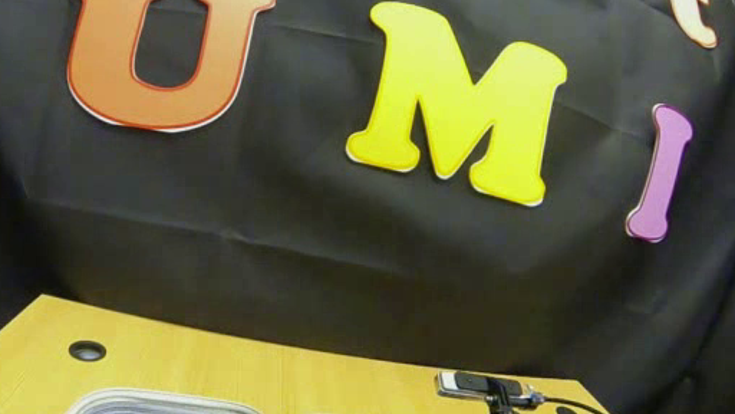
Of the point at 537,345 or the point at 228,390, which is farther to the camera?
the point at 537,345

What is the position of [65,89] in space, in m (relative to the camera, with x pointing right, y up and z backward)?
(-0.398, 0.202, -0.511)

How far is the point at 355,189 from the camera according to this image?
61.5 cm

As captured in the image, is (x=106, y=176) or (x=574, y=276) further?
(x=574, y=276)

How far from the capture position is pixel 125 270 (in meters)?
0.577

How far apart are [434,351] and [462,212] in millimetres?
255

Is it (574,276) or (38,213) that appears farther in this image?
(574,276)

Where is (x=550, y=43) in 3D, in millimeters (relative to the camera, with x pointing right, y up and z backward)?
(314, 291, -646)

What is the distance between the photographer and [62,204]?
0.530 m

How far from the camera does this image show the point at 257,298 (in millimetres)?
626

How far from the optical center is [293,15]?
0.569m

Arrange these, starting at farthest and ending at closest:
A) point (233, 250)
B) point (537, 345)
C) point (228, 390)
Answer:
point (537, 345) > point (233, 250) > point (228, 390)

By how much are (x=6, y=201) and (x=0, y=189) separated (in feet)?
0.081

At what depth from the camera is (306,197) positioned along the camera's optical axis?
60.6 cm

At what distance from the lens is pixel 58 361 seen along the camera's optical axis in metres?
0.412

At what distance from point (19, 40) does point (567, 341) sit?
1046mm

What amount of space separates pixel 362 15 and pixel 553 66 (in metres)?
0.308

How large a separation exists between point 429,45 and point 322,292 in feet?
1.405

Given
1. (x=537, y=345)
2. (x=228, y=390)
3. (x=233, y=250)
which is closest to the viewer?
(x=228, y=390)

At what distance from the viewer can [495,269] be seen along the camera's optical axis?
2.241ft

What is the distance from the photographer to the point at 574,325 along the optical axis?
739 mm

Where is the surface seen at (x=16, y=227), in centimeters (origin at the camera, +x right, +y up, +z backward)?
(-50.8, -2.2, -52.1)

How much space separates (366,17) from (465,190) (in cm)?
29.9
